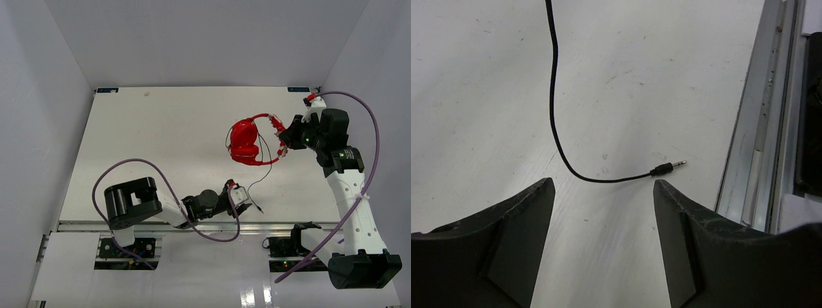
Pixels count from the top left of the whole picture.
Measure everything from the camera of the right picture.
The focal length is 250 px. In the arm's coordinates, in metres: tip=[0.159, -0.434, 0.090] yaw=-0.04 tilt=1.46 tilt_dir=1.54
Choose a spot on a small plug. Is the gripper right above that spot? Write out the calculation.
Small plug: pixel (669, 168)
Spot straight below the gripper: (614, 224)
Error right in the picture ≈ 0.049 m
Error up in the picture ≈ 0.046 m
Picture right, in the arm's axes = (cos(yaw), sin(yaw)) = (cos(-0.04), sin(-0.04)) = (0.999, -0.040)
Picture up, in the arm's axes = (-sin(yaw), cos(yaw)) = (0.040, 0.999)
Move = error right · picture right + error up · picture up = 0.049 · (0.999, -0.040) + 0.046 · (0.040, 0.999) = (0.051, 0.044) m
Goal = tip + move = (0.159, -0.434) + (0.051, 0.044) = (0.210, -0.390) m
Length of the move = √(0.051² + 0.044²) = 0.067 m
Lined up (within 0.02 m)? 0.067 ≥ 0.02, so no
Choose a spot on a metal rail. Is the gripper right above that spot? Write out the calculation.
Metal rail: pixel (761, 128)
Spot straight below the gripper: (614, 224)
Error right in the picture ≈ 0.149 m
Error up in the picture ≈ 0.096 m
Picture right, in the arm's axes = (cos(yaw), sin(yaw)) = (cos(-0.04), sin(-0.04)) = (0.999, -0.040)
Picture up, in the arm's axes = (-sin(yaw), cos(yaw)) = (0.040, 0.999)
Move = error right · picture right + error up · picture up = 0.149 · (0.999, -0.040) + 0.096 · (0.040, 0.999) = (0.153, 0.090) m
Goal = tip + move = (0.159, -0.434) + (0.153, 0.090) = (0.312, -0.344) m
Length of the move = √(0.153² + 0.090²) = 0.178 m
Lined up (within 0.02 m)? 0.178 ≥ 0.02, so no
